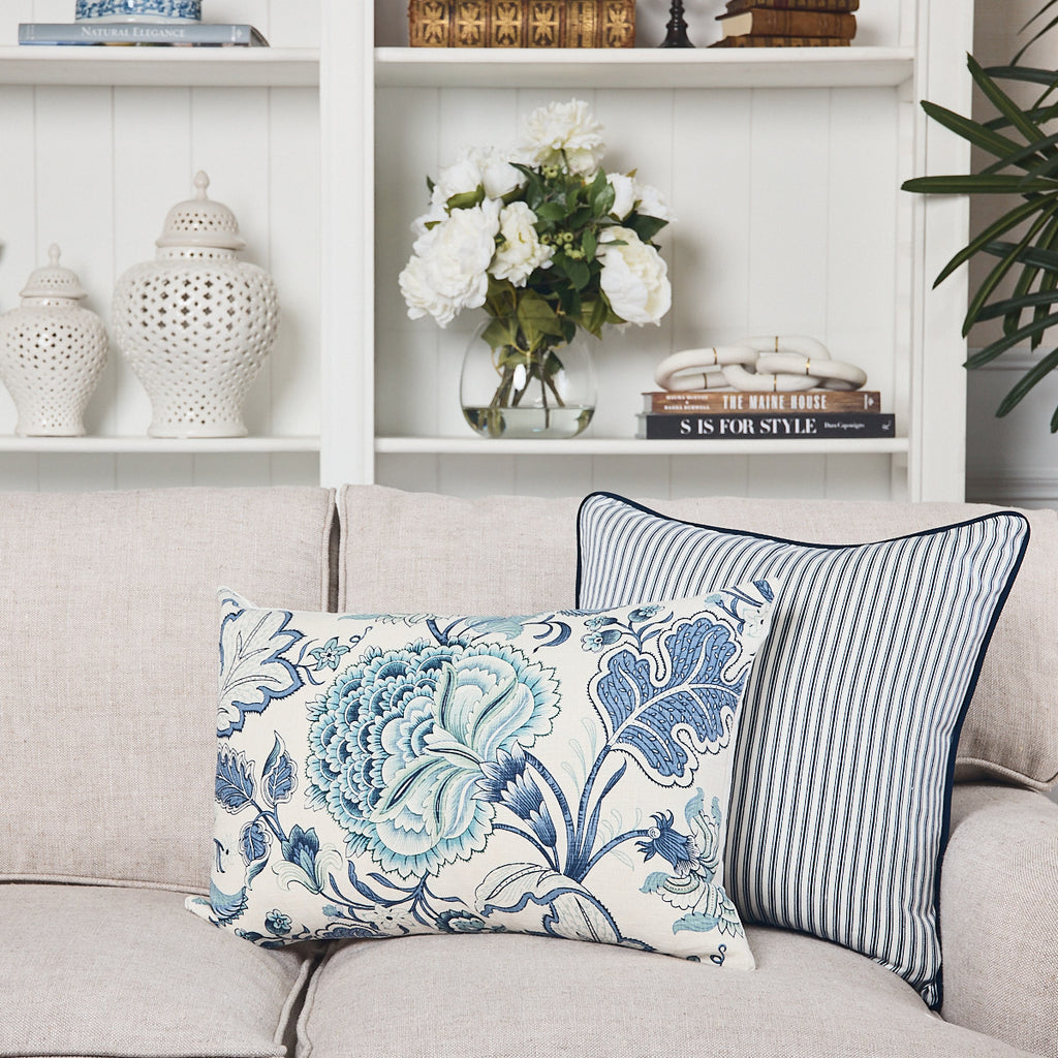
- In terms of distance to the camera, which is greater: the navy ticking stripe cushion at (835, 709) or the pierced lattice ceramic jar at (195, 320)?
- the pierced lattice ceramic jar
- narrower than 0.6 metres, the white flower bouquet? Answer yes or no.
- yes
- So how long's the navy ticking stripe cushion at (835, 709)? A rough figure will do.
- ~0.5 metres
- longest dimension the white chain link sculpture
A rough figure will do.
- ~0.3 metres
